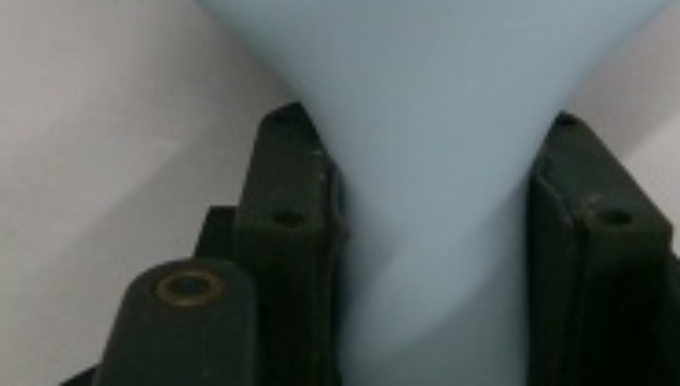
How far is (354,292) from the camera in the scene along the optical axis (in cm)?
8.2

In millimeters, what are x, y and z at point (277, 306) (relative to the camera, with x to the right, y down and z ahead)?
(-6, 11, 75)

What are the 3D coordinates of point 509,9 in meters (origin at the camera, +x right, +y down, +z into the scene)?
(0.016, -0.017, 0.073)

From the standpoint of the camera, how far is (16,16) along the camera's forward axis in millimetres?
114

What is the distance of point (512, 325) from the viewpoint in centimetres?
8.2

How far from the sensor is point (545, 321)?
0.263ft

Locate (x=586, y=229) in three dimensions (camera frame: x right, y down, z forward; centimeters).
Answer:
(2.3, 0.3, 7.3)

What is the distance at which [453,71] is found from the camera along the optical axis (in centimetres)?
7.4

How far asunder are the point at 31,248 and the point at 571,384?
75mm

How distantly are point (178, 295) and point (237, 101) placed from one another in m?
0.047

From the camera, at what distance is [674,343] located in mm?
69

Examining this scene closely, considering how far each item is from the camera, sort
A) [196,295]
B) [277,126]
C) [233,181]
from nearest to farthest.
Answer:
[196,295]
[277,126]
[233,181]

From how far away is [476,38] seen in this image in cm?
7.3

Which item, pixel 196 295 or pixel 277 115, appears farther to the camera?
pixel 277 115

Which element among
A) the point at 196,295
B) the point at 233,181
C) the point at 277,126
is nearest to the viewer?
the point at 196,295

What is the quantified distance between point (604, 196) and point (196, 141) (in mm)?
59

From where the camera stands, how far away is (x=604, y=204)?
0.250 feet

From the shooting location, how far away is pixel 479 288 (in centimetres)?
8.0

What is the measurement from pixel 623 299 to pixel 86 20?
0.268ft

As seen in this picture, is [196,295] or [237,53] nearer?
[196,295]
